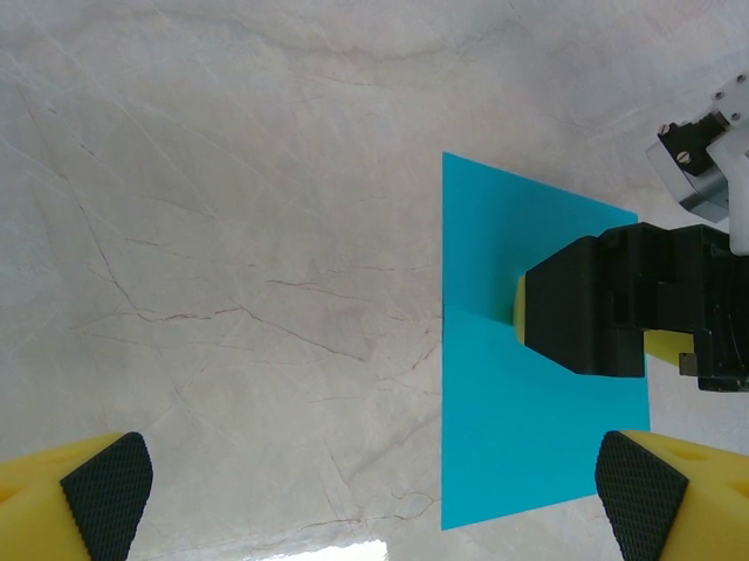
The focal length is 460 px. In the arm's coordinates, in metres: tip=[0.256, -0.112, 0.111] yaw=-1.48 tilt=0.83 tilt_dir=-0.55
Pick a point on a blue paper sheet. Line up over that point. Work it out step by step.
Blue paper sheet: pixel (527, 421)
Spot straight below the gripper: (230, 414)
Offset right in the image: about 0.165 m
Offset up in the image: about -0.014 m
Image right, in the arm's axes = (cos(yaw), sin(yaw)) = (cos(-1.48), sin(-1.48)) = (0.091, -0.996)
Image up, in the arm's axes = (-sin(yaw), cos(yaw)) = (0.996, 0.091)
Move = offset right * image right + offset up * image up = 0.165 * (0.091, -0.996) + (-0.014) * (0.996, 0.091) = (0.001, -0.166) m
Goal = tip + move = (0.256, -0.112) + (0.001, -0.166) = (0.257, -0.278) m
Distance to move = sqrt(0.001^2 + (-0.166)^2) = 0.166 m
Lined up before the move (within 0.02 m)? 0.166 >= 0.02, so no
